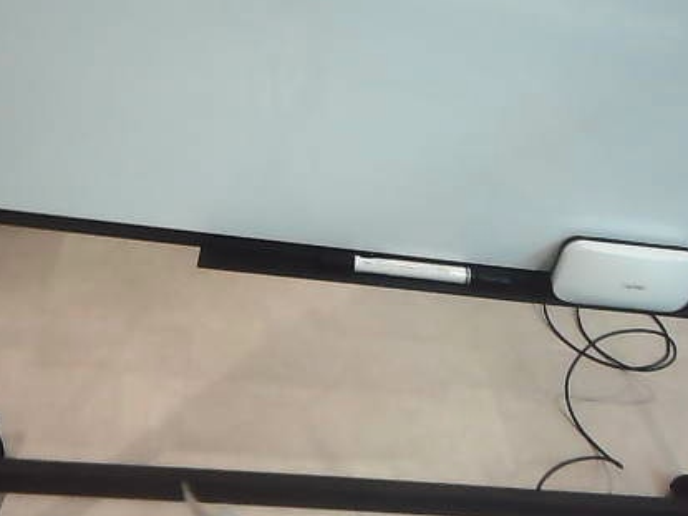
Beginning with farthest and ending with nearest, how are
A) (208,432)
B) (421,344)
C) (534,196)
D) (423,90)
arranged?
(421,344)
(208,432)
(534,196)
(423,90)

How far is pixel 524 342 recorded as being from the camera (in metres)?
1.661

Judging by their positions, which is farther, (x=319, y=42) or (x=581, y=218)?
(x=581, y=218)

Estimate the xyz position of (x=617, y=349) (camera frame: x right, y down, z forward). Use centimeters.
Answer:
(60.5, 20.2, 169.5)

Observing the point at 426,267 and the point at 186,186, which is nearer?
the point at 186,186

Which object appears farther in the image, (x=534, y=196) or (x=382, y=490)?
(x=382, y=490)

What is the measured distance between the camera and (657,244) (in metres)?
0.695

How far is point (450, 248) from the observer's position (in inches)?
27.01

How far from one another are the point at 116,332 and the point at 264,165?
3.180 feet

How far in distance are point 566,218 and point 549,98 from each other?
0.121 metres

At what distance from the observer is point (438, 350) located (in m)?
1.593

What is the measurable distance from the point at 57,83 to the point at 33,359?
956 millimetres

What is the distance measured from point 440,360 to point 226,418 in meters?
0.470

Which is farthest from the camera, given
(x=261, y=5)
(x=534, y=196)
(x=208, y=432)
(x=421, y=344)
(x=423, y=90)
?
(x=421, y=344)

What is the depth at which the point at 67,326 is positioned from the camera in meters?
1.473

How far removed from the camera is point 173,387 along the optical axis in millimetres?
1400

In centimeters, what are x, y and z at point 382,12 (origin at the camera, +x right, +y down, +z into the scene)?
(2.8, -17.8, 54.8)

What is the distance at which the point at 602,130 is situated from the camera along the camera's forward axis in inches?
24.36

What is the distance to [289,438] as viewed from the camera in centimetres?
135.2

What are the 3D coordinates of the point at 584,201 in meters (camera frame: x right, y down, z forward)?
(0.208, -0.049, 0.661)

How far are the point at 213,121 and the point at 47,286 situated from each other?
109.8 cm

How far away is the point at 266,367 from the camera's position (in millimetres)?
1478

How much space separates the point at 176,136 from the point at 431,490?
0.551m
